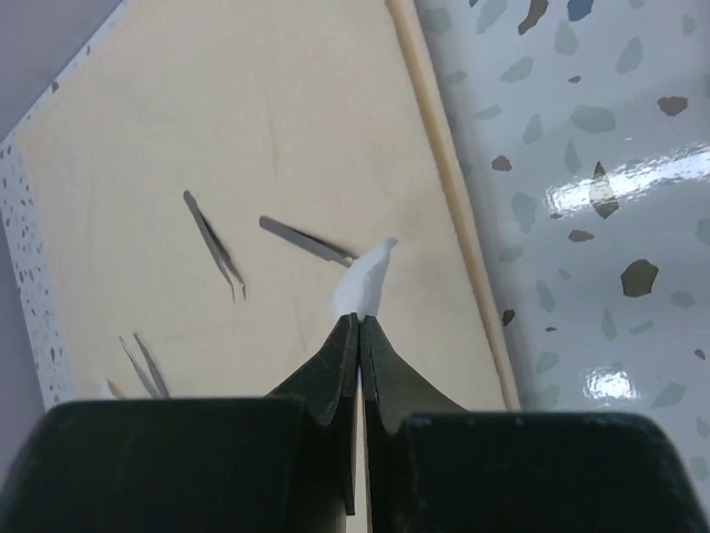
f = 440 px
1. Which is nearest the camera out of the surface at (182, 119) and the surface at (346, 151)?
the surface at (346, 151)
2. Of the surface at (160, 239) and the surface at (611, 208), which has the smaller depth?
the surface at (611, 208)
3. Depth order question: does the surface at (107, 365) come after the surface at (675, 78) going away from the camera? Reply YES or NO.
YES
4. what is distance of the surface at (392, 389) to the camera
Measure in meters.
roughly 0.084 meters
